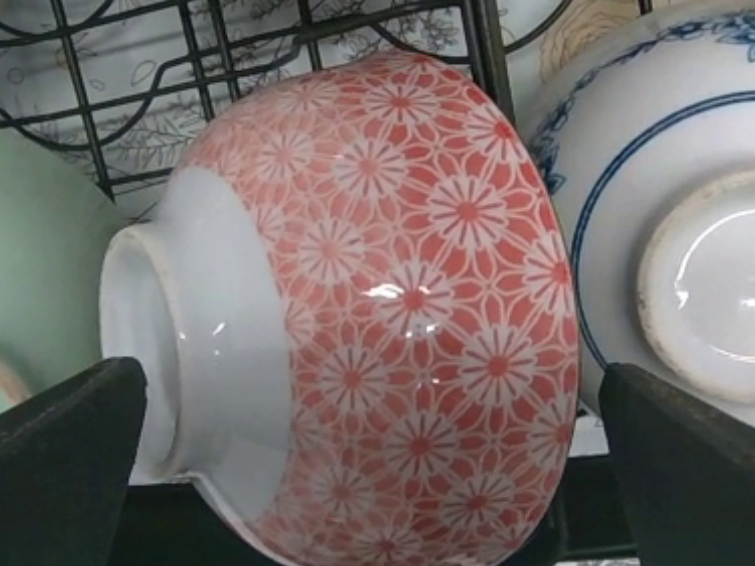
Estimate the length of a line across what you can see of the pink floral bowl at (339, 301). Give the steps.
Actual span ≈ 7.6 cm
Opposite edges: (149, 381), (570, 279)
Span in pixels = sqrt((570 - 149)^2 + (381 - 279)^2) = 433 px
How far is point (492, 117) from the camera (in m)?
0.139
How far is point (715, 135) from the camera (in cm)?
15.9
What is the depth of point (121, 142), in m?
0.262
